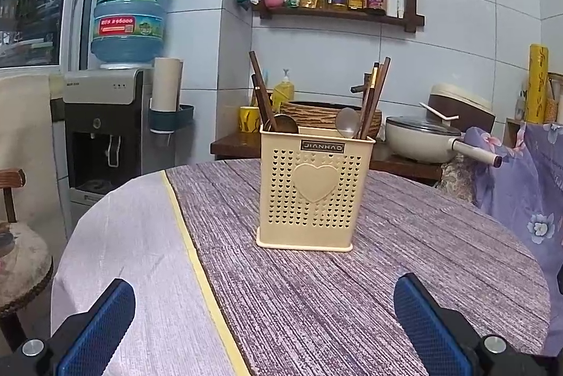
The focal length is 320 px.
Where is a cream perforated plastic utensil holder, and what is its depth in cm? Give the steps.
Position in the image: (307, 191)
Edge pixels: (261, 185), (362, 192)
Size in pixels = √((362 − 261)² + (192 − 185)²) = 101 px
Physical size ≈ 12.9 cm
Distance from the camera = focal length × physical size ÷ size in pixels = 320 × 12.9 ÷ 101 = 40.9 cm
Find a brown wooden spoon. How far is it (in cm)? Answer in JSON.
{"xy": [283, 122], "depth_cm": 40.6}
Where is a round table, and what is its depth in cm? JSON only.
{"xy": [367, 306], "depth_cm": 31.1}
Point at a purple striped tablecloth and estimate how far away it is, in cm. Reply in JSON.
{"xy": [341, 306], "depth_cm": 31.0}
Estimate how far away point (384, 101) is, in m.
1.340
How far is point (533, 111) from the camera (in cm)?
99.1
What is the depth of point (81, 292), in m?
0.289
